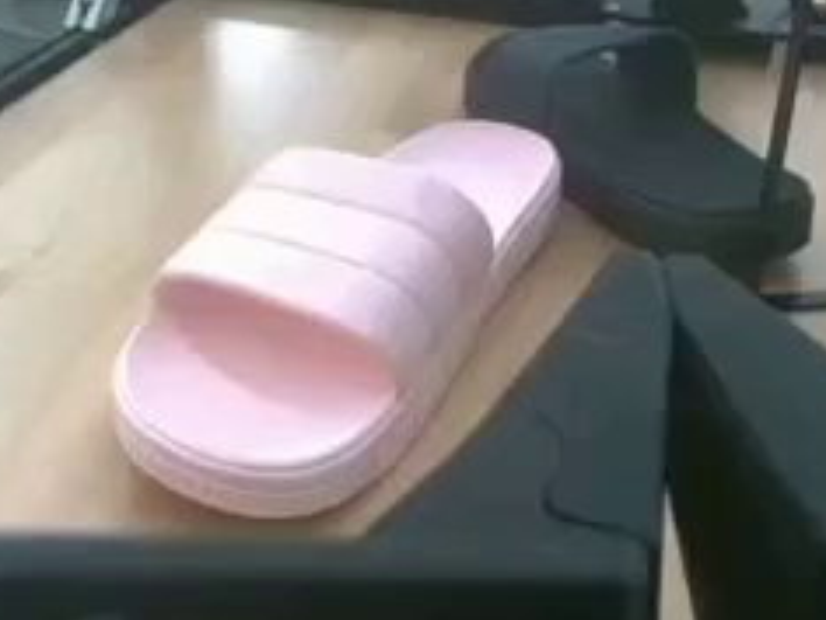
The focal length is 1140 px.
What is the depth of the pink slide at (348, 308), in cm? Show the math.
True size ≈ 9.3 cm
Edges: (210, 220), (449, 373)
Apparent size = √((449 − 210)² + (373 − 220)²) = 284 px
Distance = focal length × true size / apparent size = 1140 × 9.3 / 284 = 37.3 cm
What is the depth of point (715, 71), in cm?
69.0
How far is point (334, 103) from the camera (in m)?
0.601
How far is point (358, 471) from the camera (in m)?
0.329
